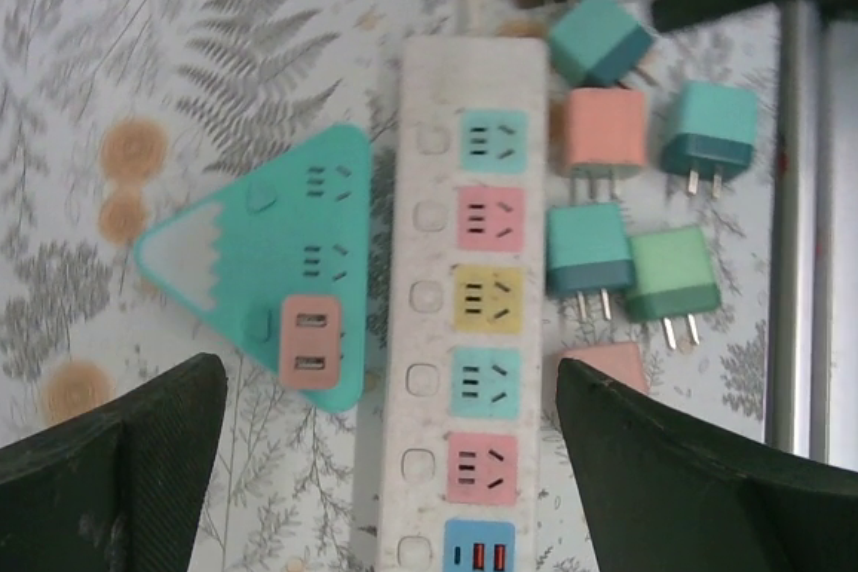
Seen from the wrist camera, the metal rail at pixel (800, 222) is offset from the fingertips by 0.233m right.
Ignoring sideways offset, the teal mountain-shaped socket at pixel (287, 250) is ahead of the fingertips along the tool axis by 0.125m.
Measured against the claw, the teal mountain-shaped socket at pixel (287, 250) lies left.
The side of the gripper that the small pink plug at pixel (310, 343) is on is the left.
